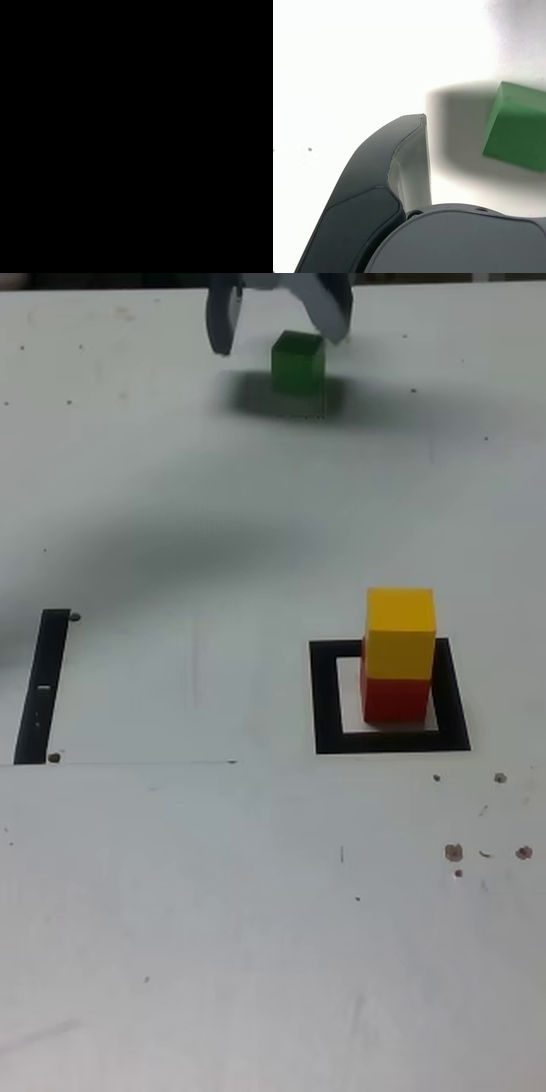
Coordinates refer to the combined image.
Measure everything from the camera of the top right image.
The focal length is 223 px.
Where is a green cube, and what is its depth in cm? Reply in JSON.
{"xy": [526, 127], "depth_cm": 13.1}
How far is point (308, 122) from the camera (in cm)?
22.8
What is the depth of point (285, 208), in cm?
32.9
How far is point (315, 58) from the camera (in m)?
0.190
